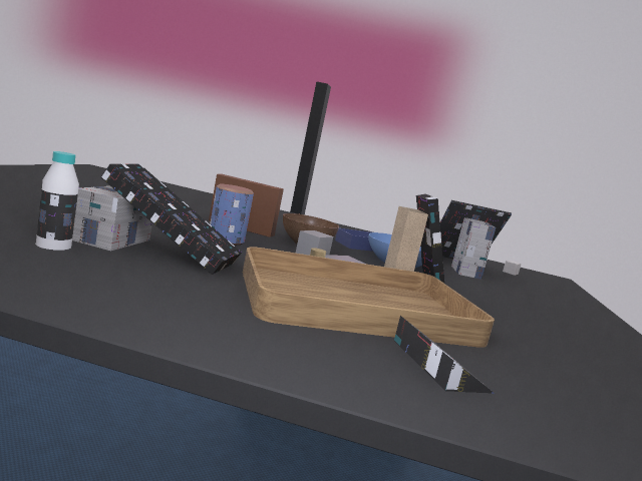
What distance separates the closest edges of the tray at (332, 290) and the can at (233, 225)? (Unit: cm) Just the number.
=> 15.5
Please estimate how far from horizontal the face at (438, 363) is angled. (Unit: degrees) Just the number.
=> 90
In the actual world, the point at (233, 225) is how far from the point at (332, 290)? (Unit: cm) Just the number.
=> 27.6
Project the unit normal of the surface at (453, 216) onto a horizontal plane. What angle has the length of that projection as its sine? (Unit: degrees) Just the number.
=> 48
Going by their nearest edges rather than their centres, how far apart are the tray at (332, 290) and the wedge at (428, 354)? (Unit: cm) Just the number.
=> 0.7
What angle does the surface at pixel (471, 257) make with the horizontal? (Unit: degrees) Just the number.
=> 90
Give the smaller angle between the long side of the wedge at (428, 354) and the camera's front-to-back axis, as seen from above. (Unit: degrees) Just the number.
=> 20
